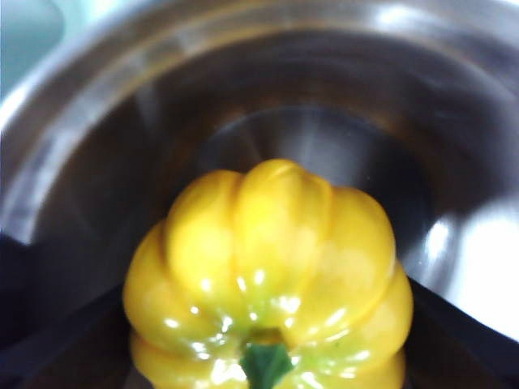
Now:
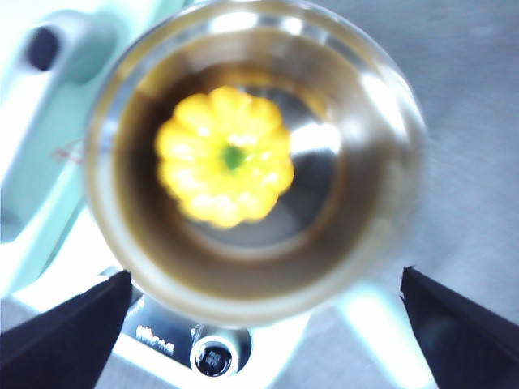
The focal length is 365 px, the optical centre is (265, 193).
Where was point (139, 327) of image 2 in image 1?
out of view
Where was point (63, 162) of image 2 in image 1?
out of view
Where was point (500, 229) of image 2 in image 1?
out of view
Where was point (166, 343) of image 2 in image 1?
out of view
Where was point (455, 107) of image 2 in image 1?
out of view
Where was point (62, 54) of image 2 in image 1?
out of view
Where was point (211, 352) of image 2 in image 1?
out of view
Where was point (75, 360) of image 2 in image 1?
on the gripper
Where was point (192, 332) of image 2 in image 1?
out of view
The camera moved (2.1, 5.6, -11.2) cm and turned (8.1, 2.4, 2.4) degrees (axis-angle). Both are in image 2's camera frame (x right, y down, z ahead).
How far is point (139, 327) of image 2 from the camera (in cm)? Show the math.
Same point in image 1: out of view, so can't triangulate
Depth by eye ≈ 26.9 cm
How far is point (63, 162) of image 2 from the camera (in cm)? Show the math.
Same point in image 1: out of view, so can't triangulate
Depth by eye ≈ 22.7 cm
